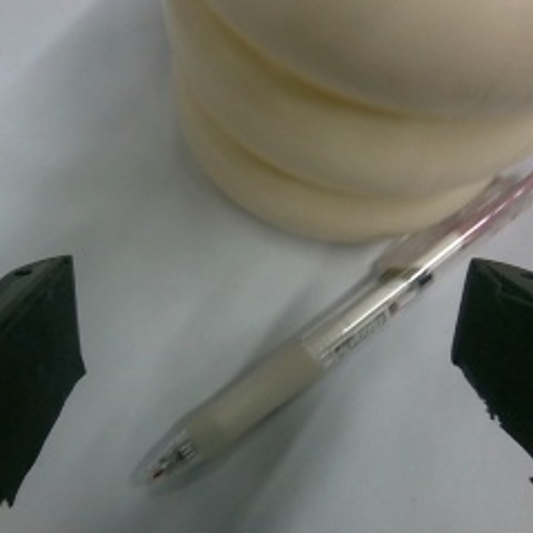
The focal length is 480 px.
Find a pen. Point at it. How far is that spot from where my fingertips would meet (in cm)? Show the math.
Where the fingertips would meet: at (266, 295), depth: about 11.2 cm
Pen: at (220, 420), depth: about 12.6 cm
Ahead = object depth - fingertip depth = 12.6 - 11.2 = 1.4 cm
Right of the fingertips: about -1.0 cm
Down from the fingertips: about 3.4 cm
Straight-line distance = sqrt(ahead^2 + right^2 + down^2) = sqrt(1.4^2 + (-1.0)^2 + 3.4^2) = 3.8 cm
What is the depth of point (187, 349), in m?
0.139
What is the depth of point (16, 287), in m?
0.084
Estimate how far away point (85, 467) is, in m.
0.130
